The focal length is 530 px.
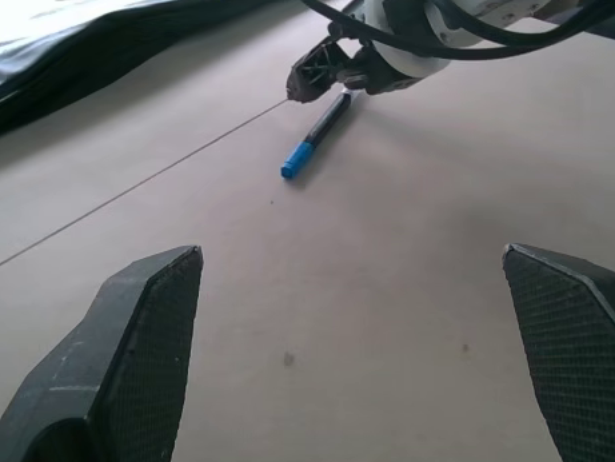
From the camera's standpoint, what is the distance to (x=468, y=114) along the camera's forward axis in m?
0.403

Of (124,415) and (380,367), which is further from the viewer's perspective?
(380,367)

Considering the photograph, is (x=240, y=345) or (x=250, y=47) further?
(x=250, y=47)

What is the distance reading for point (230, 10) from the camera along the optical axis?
21.04 inches

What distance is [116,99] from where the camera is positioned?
422 mm

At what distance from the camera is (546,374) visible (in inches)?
3.37

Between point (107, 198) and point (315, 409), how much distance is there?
190mm

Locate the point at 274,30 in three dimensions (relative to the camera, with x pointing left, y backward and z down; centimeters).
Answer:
(3.4, -53.9, -20.5)

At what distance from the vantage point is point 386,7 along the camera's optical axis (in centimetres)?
28.2

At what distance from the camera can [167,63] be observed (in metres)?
0.477

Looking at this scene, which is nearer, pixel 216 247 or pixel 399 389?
pixel 399 389

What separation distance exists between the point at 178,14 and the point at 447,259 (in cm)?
35.3

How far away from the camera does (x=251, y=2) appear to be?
1.817 ft

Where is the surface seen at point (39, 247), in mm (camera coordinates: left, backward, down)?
(145, -283, 9)

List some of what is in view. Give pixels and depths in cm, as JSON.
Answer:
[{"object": "blue-ended pen", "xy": [314, 138], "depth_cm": 36.5}]

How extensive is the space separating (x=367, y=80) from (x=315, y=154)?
59 mm

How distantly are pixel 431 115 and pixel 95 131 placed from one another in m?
0.249

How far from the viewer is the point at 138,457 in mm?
66
